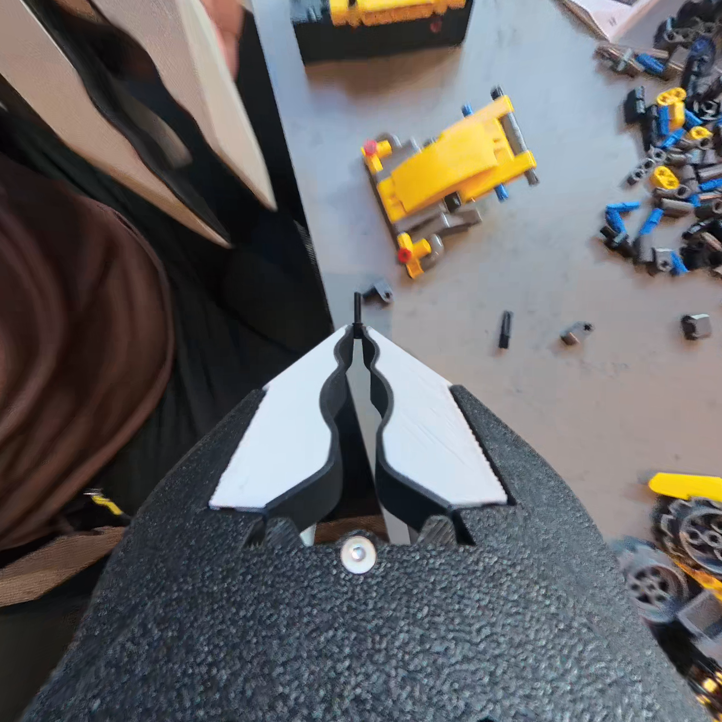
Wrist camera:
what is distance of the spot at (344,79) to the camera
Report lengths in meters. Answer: Its depth is about 0.198 m.
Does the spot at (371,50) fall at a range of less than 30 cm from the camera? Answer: yes
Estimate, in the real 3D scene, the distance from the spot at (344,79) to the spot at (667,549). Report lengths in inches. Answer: Straight line: 13.7 in.
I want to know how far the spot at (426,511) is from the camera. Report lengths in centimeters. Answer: It's 6.6 cm away.
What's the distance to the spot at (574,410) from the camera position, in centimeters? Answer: Roughly 18.3 cm.
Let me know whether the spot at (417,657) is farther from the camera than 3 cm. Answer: yes
